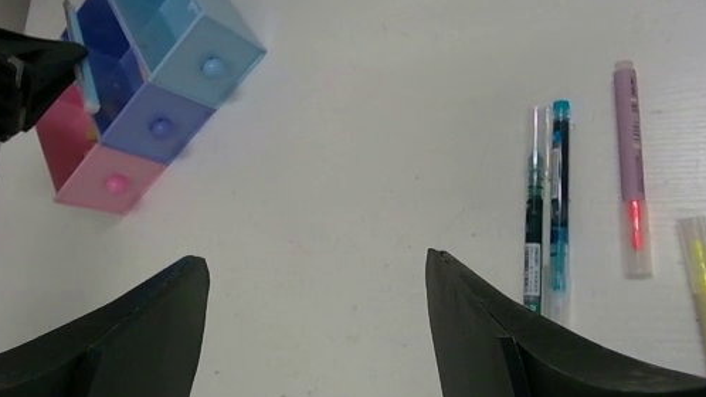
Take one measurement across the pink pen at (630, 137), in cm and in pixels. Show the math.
Real span ≈ 12.2 cm
Endpoints: (626, 61), (638, 276)
Span in the image = sqrt((638 - 626)^2 + (276 - 61)^2) = 215 px
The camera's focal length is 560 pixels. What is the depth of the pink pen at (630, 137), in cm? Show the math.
Depth = focal length * real span / span in the image = 560 * 12.2 / 215 = 31.8 cm
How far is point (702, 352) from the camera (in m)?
0.272
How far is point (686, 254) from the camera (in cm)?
27.6
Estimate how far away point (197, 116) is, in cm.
50.5
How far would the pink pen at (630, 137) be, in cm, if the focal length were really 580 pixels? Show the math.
Depth = focal length * real span / span in the image = 580 * 12.2 / 215 = 32.9 cm
